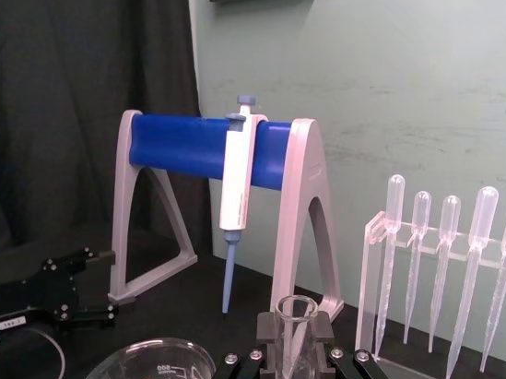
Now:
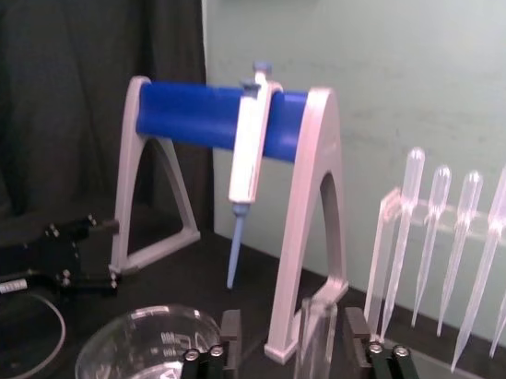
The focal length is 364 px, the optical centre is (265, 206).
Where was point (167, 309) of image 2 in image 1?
[161, 342]
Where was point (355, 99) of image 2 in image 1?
[344, 117]
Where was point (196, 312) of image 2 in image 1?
[189, 343]
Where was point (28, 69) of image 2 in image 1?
[24, 103]
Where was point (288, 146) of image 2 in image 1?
[274, 174]
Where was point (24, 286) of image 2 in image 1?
[23, 322]
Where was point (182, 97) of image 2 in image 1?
[172, 128]
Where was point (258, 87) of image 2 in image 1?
[243, 119]
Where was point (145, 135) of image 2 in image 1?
[138, 165]
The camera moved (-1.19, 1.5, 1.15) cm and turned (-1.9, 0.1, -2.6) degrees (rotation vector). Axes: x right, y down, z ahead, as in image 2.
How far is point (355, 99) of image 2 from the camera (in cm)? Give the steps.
Match in image 1: (344, 117)
Lens distortion: small
Corrected for the turn = (344, 117) rotated by (1.9, -0.1, 2.6) degrees = (348, 108)
Shift in y = 108 - 99 = 9 px, too small to triangulate
Depth ≈ 73.9 cm
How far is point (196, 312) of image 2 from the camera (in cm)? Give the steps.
Match in image 1: (189, 343)
Lens distortion: small
Corrected for the turn = (189, 343) rotated by (1.9, -0.1, 2.6) degrees = (183, 326)
Shift in y = 326 - 312 = 14 px
Pixels from centre = 326 - 206 = 120 px
Depth = (focal length * move down - pixels from centre * move ahead) / shift = (364 * 1.5 - 120 * 1.15) / 14 = (546 - 138) / 14 = 408 / 14 = 29.1 cm
